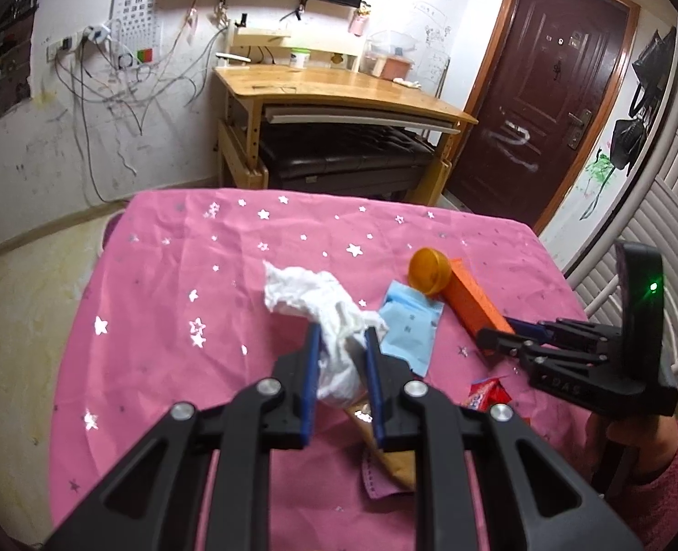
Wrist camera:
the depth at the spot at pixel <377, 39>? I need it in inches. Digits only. 45.2
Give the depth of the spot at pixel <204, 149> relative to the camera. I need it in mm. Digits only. 1267
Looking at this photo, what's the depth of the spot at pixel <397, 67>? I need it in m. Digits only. 1.253
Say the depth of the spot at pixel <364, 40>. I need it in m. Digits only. 1.154
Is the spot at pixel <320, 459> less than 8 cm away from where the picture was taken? No
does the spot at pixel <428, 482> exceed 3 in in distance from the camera No
